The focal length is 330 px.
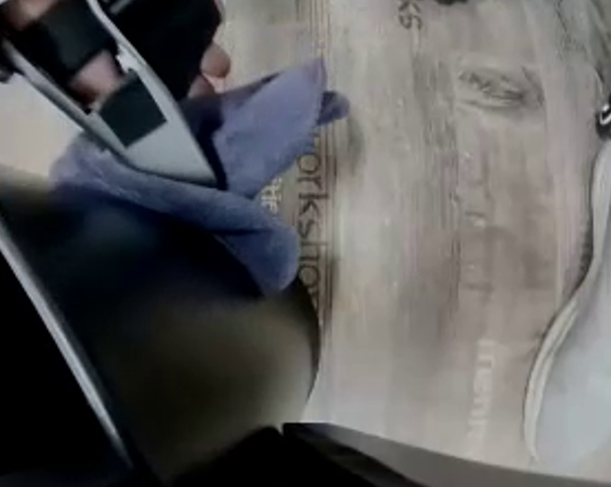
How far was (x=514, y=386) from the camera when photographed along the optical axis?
0.875 ft

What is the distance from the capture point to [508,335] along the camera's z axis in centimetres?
27.1

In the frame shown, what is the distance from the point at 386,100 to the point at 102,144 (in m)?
0.252

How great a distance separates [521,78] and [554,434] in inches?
13.14

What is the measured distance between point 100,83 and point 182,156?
4.5 cm

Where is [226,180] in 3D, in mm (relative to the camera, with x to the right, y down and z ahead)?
(-38, -32, 161)

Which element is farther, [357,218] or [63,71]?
[357,218]

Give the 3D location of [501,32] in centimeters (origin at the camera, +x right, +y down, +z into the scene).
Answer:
(20.0, -21.2, 28.8)

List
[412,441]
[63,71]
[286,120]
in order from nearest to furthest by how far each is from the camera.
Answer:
[63,71] < [286,120] < [412,441]

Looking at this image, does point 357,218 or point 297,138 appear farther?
point 357,218

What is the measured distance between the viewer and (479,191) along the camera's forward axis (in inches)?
11.06

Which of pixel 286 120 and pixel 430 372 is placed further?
pixel 430 372

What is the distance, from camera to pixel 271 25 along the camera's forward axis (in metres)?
0.307

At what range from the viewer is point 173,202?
13.5cm

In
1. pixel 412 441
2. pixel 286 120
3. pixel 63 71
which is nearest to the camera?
pixel 63 71

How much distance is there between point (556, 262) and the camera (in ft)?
0.889

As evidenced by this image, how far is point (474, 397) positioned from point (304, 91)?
11.10 inches

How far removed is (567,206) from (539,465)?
246 mm

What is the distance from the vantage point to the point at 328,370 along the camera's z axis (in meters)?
0.282

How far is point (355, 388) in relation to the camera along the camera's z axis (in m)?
0.279

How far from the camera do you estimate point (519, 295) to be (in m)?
0.272

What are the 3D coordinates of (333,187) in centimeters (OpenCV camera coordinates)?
(2.4, -4.9, 29.2)

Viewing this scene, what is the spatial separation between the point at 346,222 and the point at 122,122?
0.208 meters
